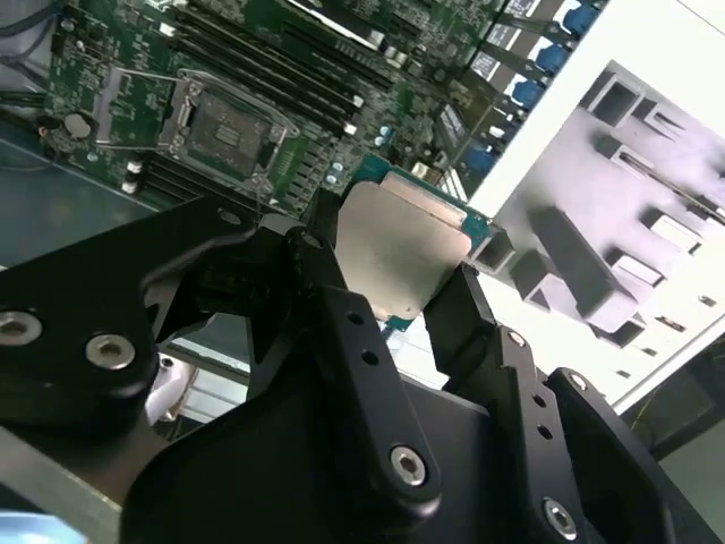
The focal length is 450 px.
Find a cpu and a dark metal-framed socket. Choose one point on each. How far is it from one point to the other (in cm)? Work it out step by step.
Cpu: pixel (399, 253), depth: about 14.1 cm
Dark metal-framed socket: pixel (228, 129), depth: about 36.7 cm
Offset across the image: about 16.4 cm
Depth offset = 36.7 - 14.1 = 22.6 cm
Distance = sqrt(offset across the image^2 + depth offset^2) = sqrt(16.4^2 + 22.6^2) = 27.9 cm
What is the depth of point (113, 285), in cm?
7.1
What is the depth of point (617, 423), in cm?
10.1
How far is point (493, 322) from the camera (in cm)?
12.5
